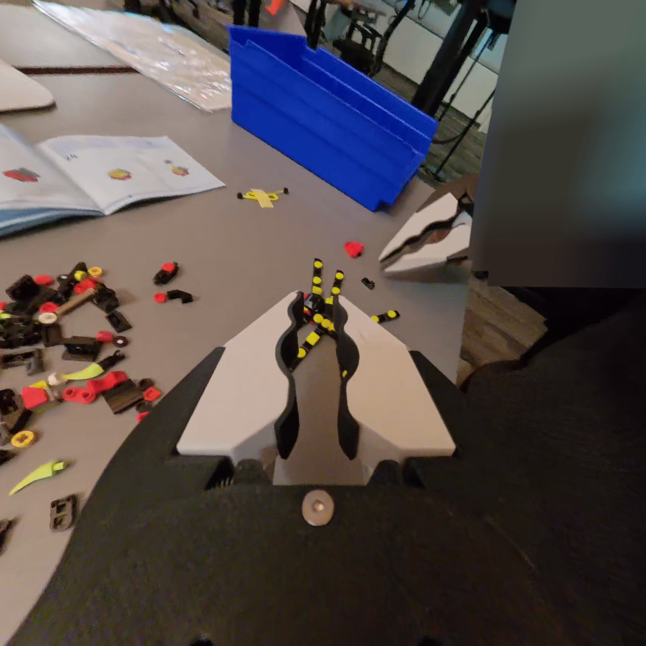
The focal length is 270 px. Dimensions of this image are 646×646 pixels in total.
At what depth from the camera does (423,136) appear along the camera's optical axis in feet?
1.59

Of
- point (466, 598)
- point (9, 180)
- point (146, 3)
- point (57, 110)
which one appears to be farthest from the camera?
point (146, 3)

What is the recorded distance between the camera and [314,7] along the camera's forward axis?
300.0 cm

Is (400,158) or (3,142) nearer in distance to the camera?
(3,142)

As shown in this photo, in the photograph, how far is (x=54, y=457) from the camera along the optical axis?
14.1cm

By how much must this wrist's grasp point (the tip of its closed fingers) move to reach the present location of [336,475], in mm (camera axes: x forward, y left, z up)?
(33, -9, -119)

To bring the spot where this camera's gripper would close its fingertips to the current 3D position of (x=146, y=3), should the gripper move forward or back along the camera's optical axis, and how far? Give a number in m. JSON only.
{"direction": "forward", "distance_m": 2.043}

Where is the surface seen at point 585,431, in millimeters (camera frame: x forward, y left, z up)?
(193, -187, -78)

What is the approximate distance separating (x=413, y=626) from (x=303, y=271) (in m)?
0.27

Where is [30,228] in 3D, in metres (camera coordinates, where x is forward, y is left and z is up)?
(0.206, 0.223, 0.072)

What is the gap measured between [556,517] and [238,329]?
25.0 cm

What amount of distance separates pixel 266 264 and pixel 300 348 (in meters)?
0.10

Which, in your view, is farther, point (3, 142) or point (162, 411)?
point (3, 142)

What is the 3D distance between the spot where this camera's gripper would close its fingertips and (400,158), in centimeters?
29.4

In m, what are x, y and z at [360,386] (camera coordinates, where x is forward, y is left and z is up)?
(0.081, -0.011, -0.019)

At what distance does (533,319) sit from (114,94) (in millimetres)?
2313

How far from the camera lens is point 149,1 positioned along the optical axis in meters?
2.22

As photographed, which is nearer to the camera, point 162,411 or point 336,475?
point 162,411

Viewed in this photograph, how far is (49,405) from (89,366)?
2.7 centimetres

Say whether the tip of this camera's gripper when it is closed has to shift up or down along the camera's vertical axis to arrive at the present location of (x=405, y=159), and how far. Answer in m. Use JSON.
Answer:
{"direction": "up", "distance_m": 0.194}

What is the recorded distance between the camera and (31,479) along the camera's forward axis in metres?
0.13

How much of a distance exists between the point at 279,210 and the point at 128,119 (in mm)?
211

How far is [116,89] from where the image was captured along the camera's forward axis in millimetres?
355

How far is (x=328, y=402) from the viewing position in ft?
0.70

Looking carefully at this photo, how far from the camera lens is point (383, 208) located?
0.44m

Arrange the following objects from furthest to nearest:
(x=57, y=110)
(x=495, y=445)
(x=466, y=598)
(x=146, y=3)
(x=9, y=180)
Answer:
(x=146, y=3), (x=57, y=110), (x=9, y=180), (x=495, y=445), (x=466, y=598)

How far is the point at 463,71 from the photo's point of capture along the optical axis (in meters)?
3.84
